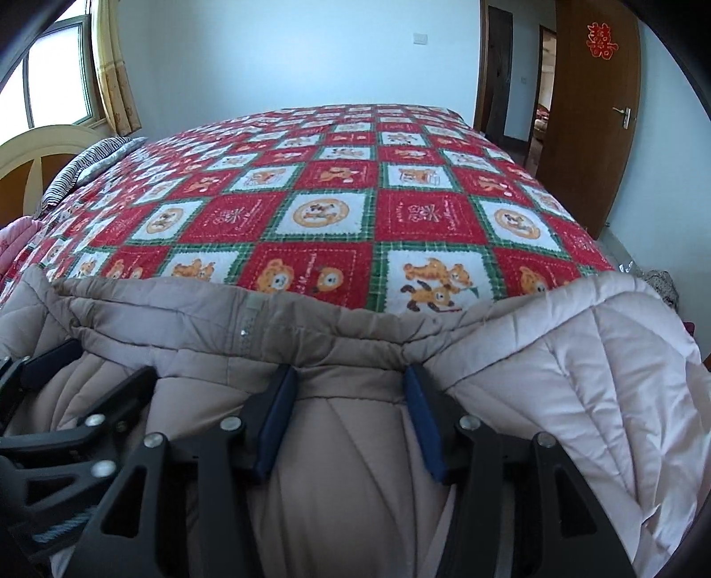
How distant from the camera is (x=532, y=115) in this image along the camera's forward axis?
2.271 metres

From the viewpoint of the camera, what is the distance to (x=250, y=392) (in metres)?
0.099

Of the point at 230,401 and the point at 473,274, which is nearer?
the point at 230,401

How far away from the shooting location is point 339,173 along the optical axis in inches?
11.40

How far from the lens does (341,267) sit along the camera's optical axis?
0.179 metres

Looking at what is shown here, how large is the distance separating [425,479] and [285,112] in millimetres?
1048

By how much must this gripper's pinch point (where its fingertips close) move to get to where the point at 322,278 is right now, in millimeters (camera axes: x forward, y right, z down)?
(45, -17, -52)

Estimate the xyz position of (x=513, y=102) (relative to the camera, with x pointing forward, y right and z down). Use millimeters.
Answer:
(2206, 2048, -2491)

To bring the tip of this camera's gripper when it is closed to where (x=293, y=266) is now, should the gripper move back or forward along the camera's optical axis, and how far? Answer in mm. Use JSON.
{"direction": "forward", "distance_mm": 54}

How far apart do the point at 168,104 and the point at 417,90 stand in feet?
5.889

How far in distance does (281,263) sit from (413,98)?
1.865m

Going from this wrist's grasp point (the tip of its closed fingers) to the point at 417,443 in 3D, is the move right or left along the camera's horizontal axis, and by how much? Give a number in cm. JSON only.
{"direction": "right", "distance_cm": 2.5}

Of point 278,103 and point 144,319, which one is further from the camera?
point 278,103

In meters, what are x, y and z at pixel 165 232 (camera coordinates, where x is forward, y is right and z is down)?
(0.230, -0.190, -0.074)

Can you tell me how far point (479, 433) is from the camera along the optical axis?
65mm

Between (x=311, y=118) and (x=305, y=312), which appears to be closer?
(x=305, y=312)

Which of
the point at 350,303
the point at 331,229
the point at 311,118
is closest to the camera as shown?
the point at 350,303

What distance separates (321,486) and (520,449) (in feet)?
0.220

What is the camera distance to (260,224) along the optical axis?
8.78 inches

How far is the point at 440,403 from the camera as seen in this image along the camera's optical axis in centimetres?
8.3

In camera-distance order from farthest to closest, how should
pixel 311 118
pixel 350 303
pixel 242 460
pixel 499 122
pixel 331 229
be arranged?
1. pixel 499 122
2. pixel 311 118
3. pixel 331 229
4. pixel 350 303
5. pixel 242 460

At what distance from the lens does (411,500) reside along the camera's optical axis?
7.6cm

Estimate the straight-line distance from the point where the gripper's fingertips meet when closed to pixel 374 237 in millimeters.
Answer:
114

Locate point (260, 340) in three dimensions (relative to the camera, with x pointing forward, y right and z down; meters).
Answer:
(0.113, -0.038, 0.016)

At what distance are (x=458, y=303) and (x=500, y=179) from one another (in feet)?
0.812

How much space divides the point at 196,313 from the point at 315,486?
9.0cm

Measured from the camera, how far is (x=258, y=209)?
24.1 cm
